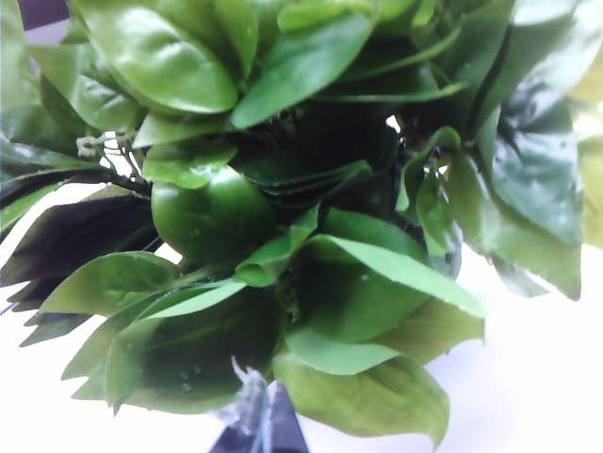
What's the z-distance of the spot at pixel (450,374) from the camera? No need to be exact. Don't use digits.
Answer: three hundred forty millimetres
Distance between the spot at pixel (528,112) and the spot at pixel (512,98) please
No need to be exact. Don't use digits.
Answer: eight millimetres
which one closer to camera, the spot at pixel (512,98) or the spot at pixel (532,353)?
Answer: the spot at pixel (512,98)
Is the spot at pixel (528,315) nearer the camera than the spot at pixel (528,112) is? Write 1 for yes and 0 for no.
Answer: 0
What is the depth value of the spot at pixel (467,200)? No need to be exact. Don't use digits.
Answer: one hundred sixty-five millimetres
